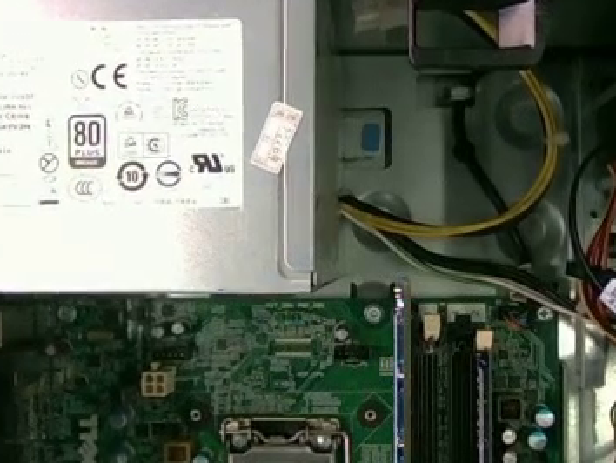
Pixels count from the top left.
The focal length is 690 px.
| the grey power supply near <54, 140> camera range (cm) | 16.1 |
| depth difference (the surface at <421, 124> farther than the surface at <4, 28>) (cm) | 14.1 |
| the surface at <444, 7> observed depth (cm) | 15.7 |
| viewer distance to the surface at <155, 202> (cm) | 15.8 |
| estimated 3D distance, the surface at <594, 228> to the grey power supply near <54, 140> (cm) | 22.0 |
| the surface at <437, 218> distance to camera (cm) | 30.0 |
